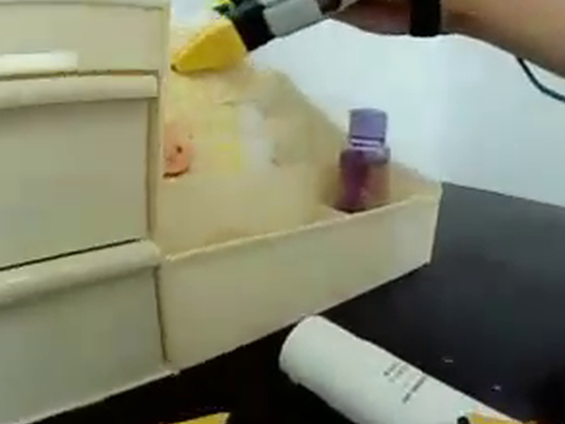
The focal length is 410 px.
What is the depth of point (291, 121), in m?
0.348
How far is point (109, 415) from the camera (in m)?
0.128
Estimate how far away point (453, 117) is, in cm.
67.4
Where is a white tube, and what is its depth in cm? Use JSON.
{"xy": [413, 411], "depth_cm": 12.5}
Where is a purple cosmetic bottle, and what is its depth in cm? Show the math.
Location: (364, 157)
Opposite edges: (339, 159), (387, 161)
Apparent span = √((387 − 339)² + (161 − 159)²) = 48 px
Real span ≈ 3.4 cm
Distance from the camera = focal length × real span ÷ apparent span = 410 × 3.4 ÷ 48 = 29.0 cm
